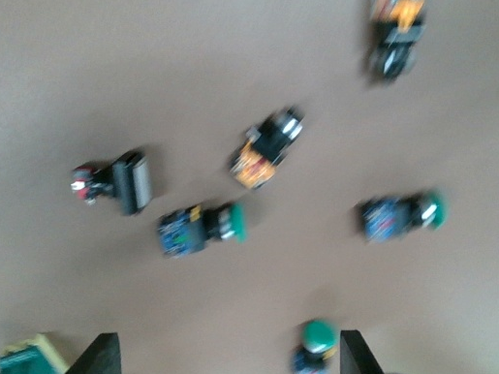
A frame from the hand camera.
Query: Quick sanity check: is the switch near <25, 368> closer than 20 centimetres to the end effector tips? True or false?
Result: False.
